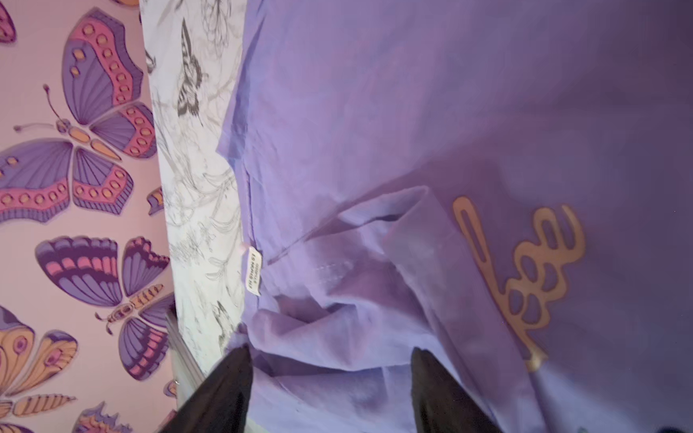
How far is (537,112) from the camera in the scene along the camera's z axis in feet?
0.278

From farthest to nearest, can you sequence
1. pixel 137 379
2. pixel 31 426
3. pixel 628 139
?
pixel 137 379, pixel 31 426, pixel 628 139

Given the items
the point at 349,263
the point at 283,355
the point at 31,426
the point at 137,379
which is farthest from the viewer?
the point at 137,379

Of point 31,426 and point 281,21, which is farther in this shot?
point 31,426

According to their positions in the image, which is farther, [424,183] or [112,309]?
[112,309]

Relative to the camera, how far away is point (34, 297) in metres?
0.362

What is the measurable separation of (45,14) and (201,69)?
263mm

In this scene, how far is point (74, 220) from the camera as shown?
37.2cm

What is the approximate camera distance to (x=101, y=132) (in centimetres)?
36.6

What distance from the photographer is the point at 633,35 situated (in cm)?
7.0

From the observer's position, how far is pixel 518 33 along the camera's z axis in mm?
84

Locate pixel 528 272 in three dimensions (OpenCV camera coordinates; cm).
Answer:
(5.9, 1.7, 9.2)

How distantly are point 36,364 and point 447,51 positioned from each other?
0.642 metres

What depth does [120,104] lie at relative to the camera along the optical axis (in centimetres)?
37.3

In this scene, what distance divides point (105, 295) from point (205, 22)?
1.479 ft

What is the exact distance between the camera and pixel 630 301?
0.080m

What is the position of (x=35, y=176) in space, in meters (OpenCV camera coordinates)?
(-0.410, -0.049, 0.329)

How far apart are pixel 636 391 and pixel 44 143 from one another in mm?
552

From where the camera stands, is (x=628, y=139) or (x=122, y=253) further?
(x=122, y=253)

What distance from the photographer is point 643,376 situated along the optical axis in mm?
79

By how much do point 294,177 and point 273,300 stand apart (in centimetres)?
9.3

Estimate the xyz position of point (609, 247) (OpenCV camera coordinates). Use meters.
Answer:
(0.074, 0.008, 0.081)

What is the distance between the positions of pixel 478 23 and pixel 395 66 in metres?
0.032
